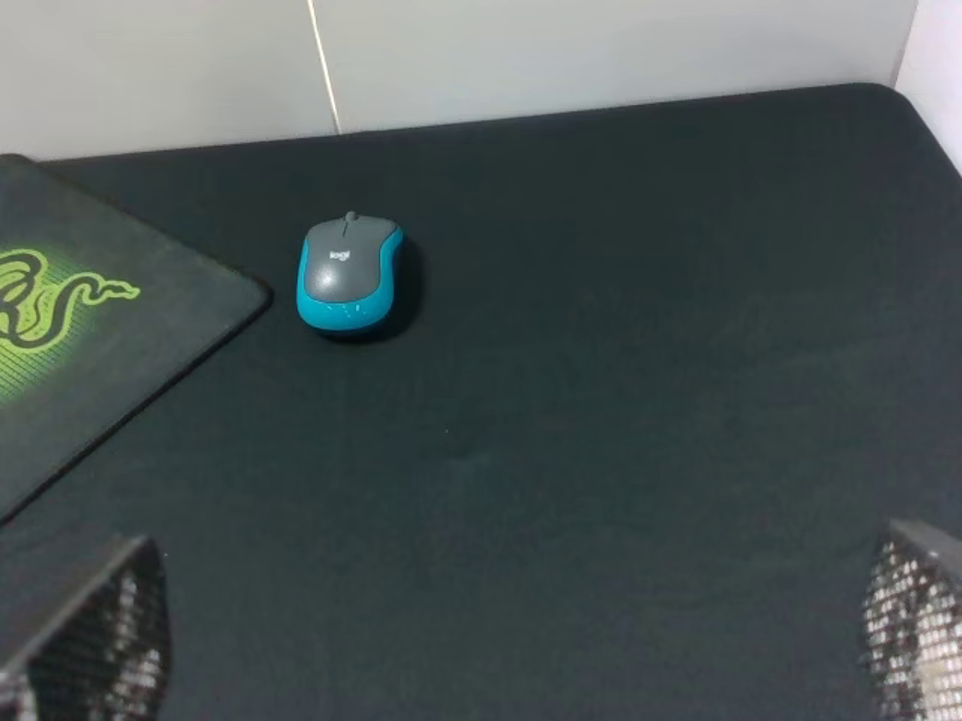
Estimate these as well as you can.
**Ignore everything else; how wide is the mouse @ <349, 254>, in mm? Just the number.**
55

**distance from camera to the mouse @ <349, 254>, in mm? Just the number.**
501

